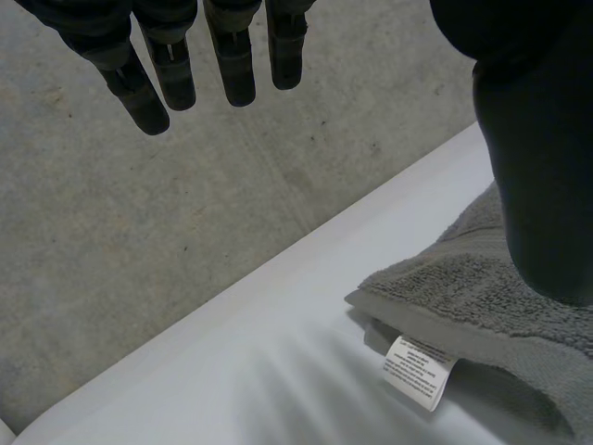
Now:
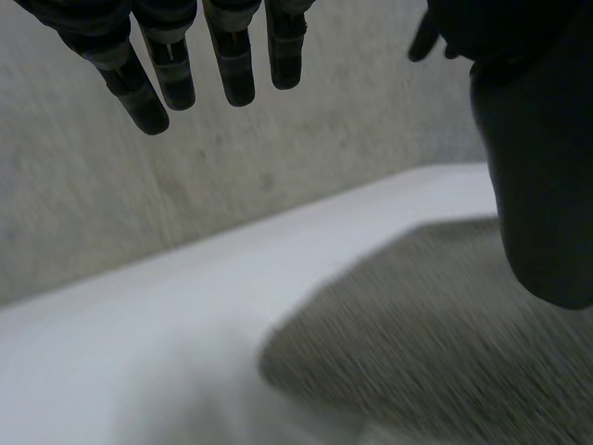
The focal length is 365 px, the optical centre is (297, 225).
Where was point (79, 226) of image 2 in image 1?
[232, 229]
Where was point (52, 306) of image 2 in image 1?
[238, 296]
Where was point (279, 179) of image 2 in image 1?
[385, 143]
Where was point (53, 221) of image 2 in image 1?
[212, 229]
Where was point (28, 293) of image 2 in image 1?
[210, 293]
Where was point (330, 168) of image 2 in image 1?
[430, 119]
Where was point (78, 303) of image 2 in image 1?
[259, 288]
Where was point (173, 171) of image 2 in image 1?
[293, 162]
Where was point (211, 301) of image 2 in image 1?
[388, 252]
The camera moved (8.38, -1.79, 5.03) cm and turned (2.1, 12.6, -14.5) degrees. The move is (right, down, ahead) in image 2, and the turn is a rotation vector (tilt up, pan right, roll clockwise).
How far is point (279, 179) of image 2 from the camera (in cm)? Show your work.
Same point in image 1: (385, 143)
Lens distortion: small
Corrected for the turn = (385, 143) rotated by (-2.1, -12.6, 14.5) degrees = (319, 173)
Disparity in x = 319 − 279 = 40 px
Pixels from centre = 319 − 297 = 22 px
Depth = (focal length × move right − pixels from centre × move ahead) ÷ disparity = (365 × 8.38 − 22 × 5.03) ÷ 40 = (3058.7 − 110.66) ÷ 40 = 2948.04 ÷ 40 = 73.7 cm
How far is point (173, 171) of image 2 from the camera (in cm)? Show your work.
Same point in image 1: (293, 162)
Lens distortion: small
Corrected for the turn = (293, 162) rotated by (-2.1, -12.6, 14.5) degrees = (227, 165)
Disparity in x = 227 − 173 = 54 px
Pixels from centre = 227 − 297 = -70 px
Depth = (focal length × move right − pixels from centre × move ahead) ÷ disparity = (365 × 8.38 − (-70) × 5.03) ÷ 54 = (3058.7 − (-352.1)) ÷ 54 = 3410.8 ÷ 54 = 63.2 cm
